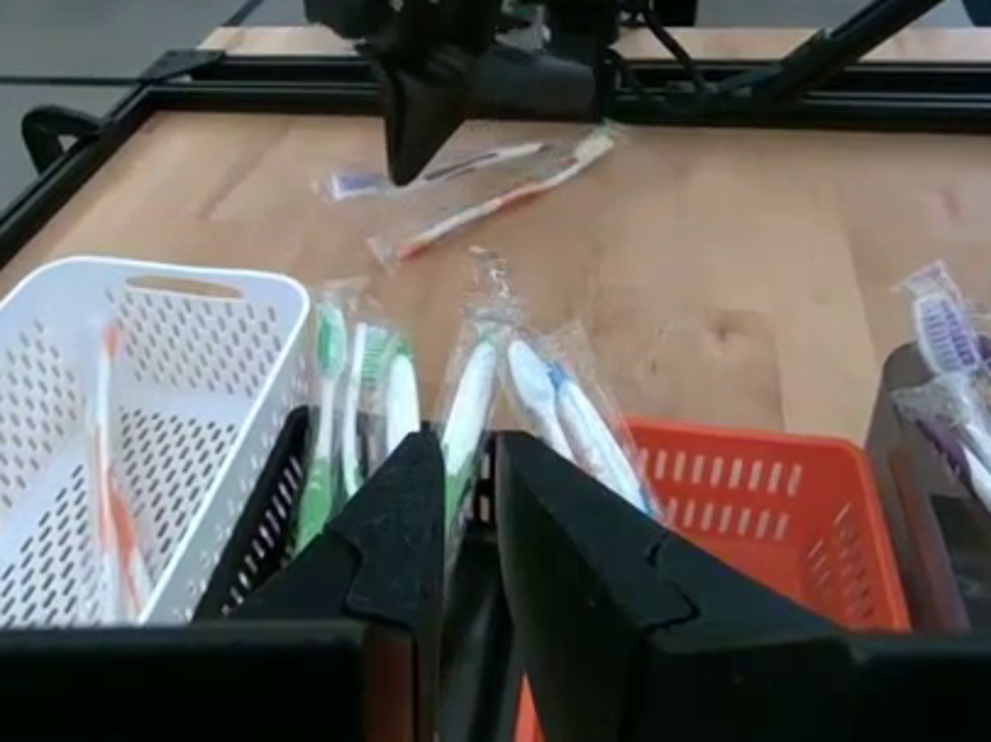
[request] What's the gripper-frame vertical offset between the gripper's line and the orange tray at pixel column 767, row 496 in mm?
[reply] 114 mm down.
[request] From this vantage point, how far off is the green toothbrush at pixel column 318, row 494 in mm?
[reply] Approx. 313 mm.
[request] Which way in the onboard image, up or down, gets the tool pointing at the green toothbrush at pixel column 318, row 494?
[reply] Down.
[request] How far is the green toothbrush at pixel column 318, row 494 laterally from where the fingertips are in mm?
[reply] 38 mm left.
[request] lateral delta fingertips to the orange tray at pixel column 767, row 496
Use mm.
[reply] 138 mm right.
